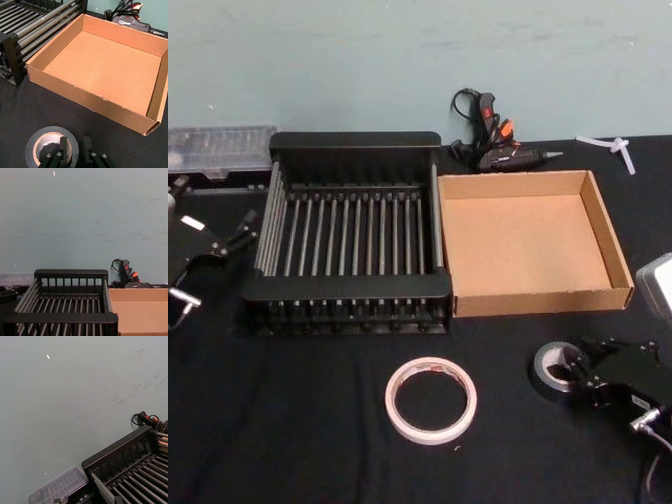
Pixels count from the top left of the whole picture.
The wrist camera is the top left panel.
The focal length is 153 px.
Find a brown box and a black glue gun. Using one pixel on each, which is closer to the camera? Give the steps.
Brown box: at (88, 102), depth ~ 22.2 cm
Black glue gun: at (131, 19), depth ~ 35.1 cm
Compare the depths: 22.2 < 35.1
Closer to the camera: brown box
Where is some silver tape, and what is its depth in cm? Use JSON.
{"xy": [31, 149], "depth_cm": 17.9}
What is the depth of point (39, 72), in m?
0.230
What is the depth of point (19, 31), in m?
0.216
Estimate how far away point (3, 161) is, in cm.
18.3
